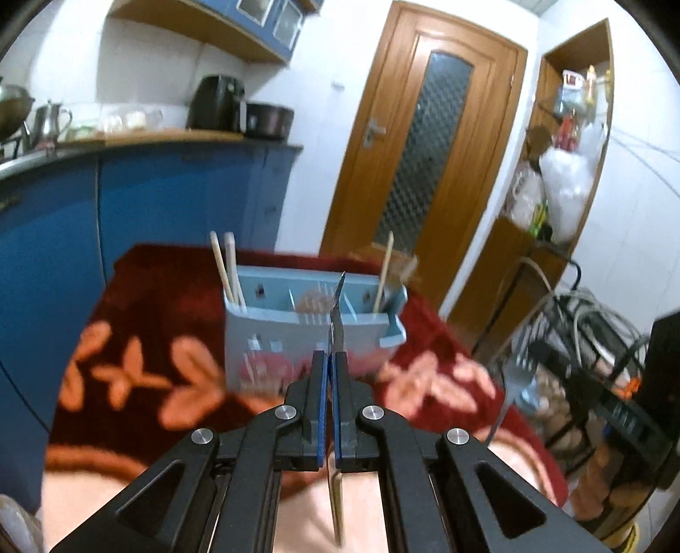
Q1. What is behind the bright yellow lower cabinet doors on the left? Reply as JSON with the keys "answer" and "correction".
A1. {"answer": null, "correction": "The lower cabinet doors on the left are blue, not yellow, and they are closed, so what is behind them can't be seen."}

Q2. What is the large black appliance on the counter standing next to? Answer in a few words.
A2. A dark cooking pot

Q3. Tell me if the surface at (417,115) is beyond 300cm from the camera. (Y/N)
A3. N

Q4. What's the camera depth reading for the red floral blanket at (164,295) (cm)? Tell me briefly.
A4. 32.6cm from the camera.

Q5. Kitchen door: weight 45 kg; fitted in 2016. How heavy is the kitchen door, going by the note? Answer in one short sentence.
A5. The kitchen door weighs 45 kg.

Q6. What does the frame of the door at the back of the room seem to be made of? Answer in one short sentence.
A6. The door frame seems to be made of brown wood.

